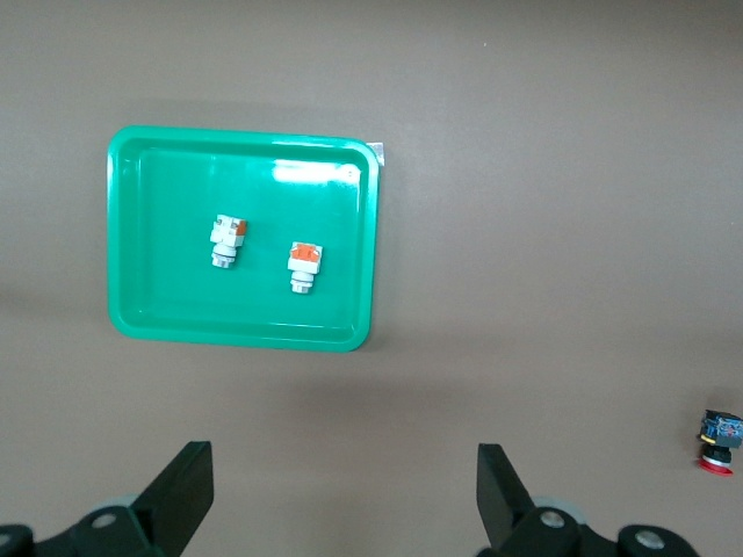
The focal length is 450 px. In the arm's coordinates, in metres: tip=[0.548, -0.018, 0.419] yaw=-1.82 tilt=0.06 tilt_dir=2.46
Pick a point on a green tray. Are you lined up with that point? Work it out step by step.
Green tray: at (303, 188)
Going straight down, the gripper lands at: (375, 286)
Offset right in the image ~ -0.088 m
Offset up in the image ~ 0.126 m
Image right, in the arm's axes = (cos(yaw), sin(yaw)) = (cos(-1.82), sin(-1.82)) = (-0.247, -0.969)
Image up, in the arm's axes = (-sin(yaw), cos(yaw)) = (0.969, -0.247)
Move = offset right * image right + offset up * image up = -0.088 * (-0.247, -0.969) + 0.126 * (0.969, -0.247) = (0.144, 0.054) m
Goal = tip + move = (0.548, -0.018) + (0.144, 0.054) = (0.692, 0.036) m
Length of the move = sqrt(0.144**2 + 0.054**2) = 0.154 m
Lined up (within 0.02 m)? 0.154 >= 0.02, so no
